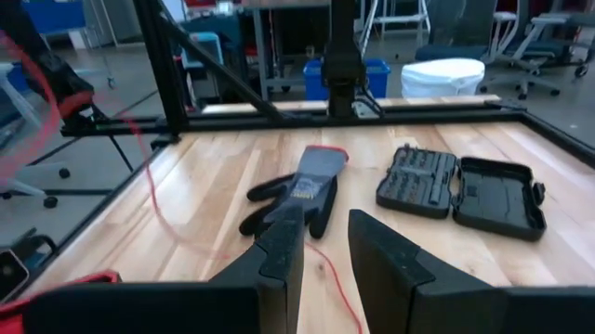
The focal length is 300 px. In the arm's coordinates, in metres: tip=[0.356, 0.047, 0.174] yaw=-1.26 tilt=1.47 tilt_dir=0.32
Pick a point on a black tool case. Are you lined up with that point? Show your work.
Black tool case: pixel (412, 191)
Spot straight below the gripper: below the image
Gap right in the image ≈ 0.126 m
Gap up in the image ≈ 0.252 m
Image right, in the arm's axes = (cos(yaw), sin(yaw)) = (cos(-1.26), sin(-1.26)) = (0.306, -0.952)
Image up, in the arm's axes = (-sin(yaw), cos(yaw)) = (0.952, 0.306)
Move = gap right × image right + gap up × image up = 0.126 × (0.306, -0.952) + 0.252 × (0.952, 0.306) = (0.278, -0.043) m
Goal = tip + move = (0.356, 0.047) + (0.278, -0.043) = (0.634, 0.004) m
Distance to move = √(0.278² + (-0.043)²) = 0.281 m
Lined up (within 0.02 m)? 0.281 ≥ 0.02, so no
